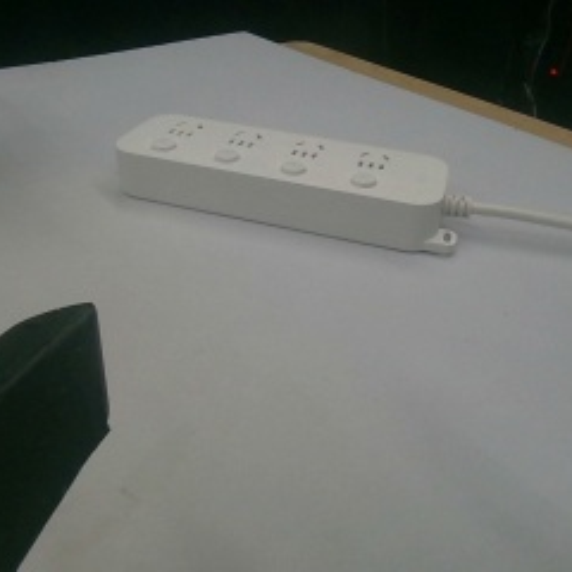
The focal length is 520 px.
Q1. Can the camera see the power strip right now?
A1. yes

